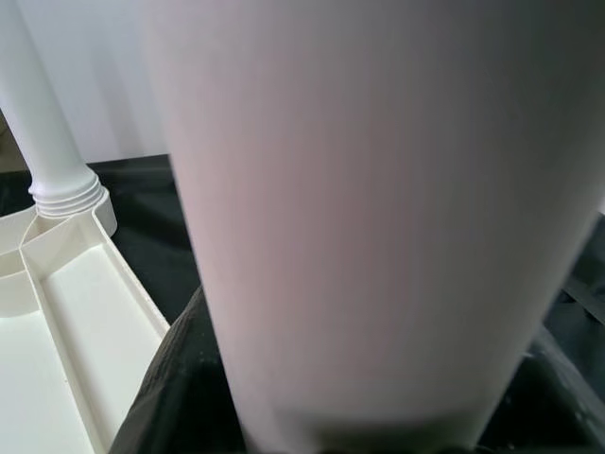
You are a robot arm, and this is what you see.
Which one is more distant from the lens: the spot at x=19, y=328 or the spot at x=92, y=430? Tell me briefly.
It's the spot at x=19, y=328.
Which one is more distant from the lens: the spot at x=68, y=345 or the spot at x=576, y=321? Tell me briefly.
It's the spot at x=576, y=321.
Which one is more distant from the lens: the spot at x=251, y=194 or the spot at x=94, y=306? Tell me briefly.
It's the spot at x=94, y=306.
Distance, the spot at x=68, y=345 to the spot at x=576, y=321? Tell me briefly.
43.6 cm
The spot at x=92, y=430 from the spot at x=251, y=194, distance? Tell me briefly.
Just about 25.9 cm.
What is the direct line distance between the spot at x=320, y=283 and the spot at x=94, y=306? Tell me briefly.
Just about 34.9 cm.
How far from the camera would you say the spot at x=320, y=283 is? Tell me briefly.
It's 5.2 cm away.
